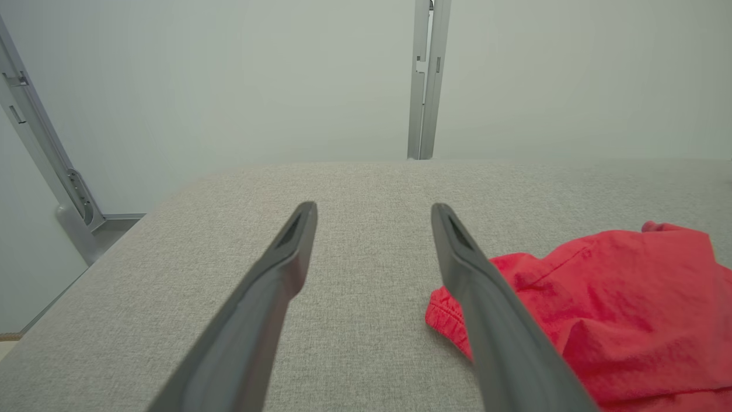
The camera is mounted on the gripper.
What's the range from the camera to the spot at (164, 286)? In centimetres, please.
Estimated at 26.2 centimetres.
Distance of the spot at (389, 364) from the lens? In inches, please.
7.8 inches from the camera.
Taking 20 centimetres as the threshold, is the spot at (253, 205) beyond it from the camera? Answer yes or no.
Yes
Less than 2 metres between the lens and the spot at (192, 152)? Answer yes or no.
Yes
